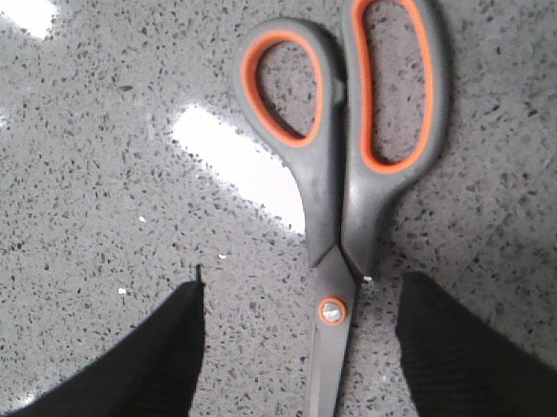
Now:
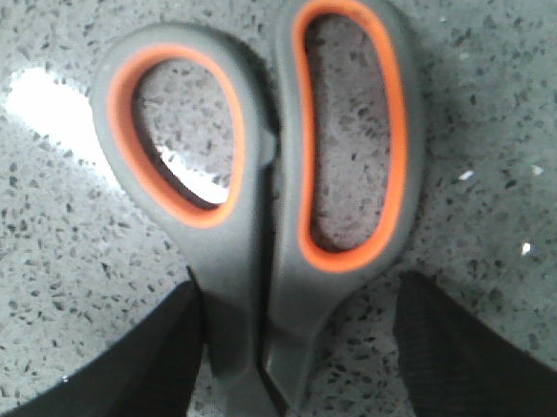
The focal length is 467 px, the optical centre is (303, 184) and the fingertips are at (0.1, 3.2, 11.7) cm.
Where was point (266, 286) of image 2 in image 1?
[341, 187]
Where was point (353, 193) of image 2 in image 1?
[409, 124]
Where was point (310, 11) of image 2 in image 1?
out of view
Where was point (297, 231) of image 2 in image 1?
[359, 146]
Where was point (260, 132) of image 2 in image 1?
[332, 80]
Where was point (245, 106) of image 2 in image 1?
[322, 64]
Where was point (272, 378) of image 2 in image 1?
[348, 251]
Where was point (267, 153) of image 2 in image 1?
[337, 94]
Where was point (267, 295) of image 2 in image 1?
[342, 193]
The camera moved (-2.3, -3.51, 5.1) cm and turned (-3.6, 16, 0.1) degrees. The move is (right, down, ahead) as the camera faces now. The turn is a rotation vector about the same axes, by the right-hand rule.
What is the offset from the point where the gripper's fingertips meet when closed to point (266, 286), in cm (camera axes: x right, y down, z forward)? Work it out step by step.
Same point in image 1: (341, 187)
Lens distortion: small
With the camera's turn undone = (341, 187) rotated by (3.6, -16, -0.1) degrees = (209, 157)
Parallax in y = 157 - 286 = -129 px
Pixels from centre = 157 - 184 = -27 px
Depth = (focal length * move down - pixels from centre * move ahead) / parallax = (467 * (-3.51) - (-27) * 5.1) / (-129) = (-1639.17 - (-137.7)) / (-129) = -1501.47 / (-129) = 11.6 cm
Right of the camera = (x - centre x) * depth / focal length = (266 - 303) * 11.6 / 467 = -0.9 cm
Down from the camera = (y - centre y) * depth / focal length = (286 - 184) * 11.6 / 467 = 2.5 cm
Offset = (right, down, depth) - fingertips = (-0.9, 2.5, 11.6) - (0.1, 3.2, 11.7) = (-1.0, -0.7, -0.1) cm
Would closing now pinch that exact spot? yes
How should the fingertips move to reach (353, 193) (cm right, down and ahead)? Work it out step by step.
Same point in image 1: (409, 124)
Lens distortion: small
With the camera's turn undone = (409, 124) rotated by (3.6, -16, -0.1) degrees = (277, 95)
Parallax in y = 95 - 193 = -98 px
Pixels from centre = 95 - 184 = -89 px
Depth = (focal length * move down - pixels from centre * move ahead) / parallax = (467 * (-3.51) - (-89) * 5.1) / (-98) = (-1639.17 - (-453.9)) / (-98) = -1185.27 / (-98) = 12.1 cm
Right of the camera = (x - centre x) * depth / focal length = (353 - 303) * 12.1 / 467 = 1.3 cm
Down from the camera = (y - centre y) * depth / focal length = (193 - 184) * 12.1 / 467 = 0.2 cm
Offset = (right, down, depth) - fingertips = (1.3, 0.2, 12.1) - (0.1, 3.2, 11.7) = (1.2, -3.0, 0.4) cm
Would closing now pinch that exact spot? no
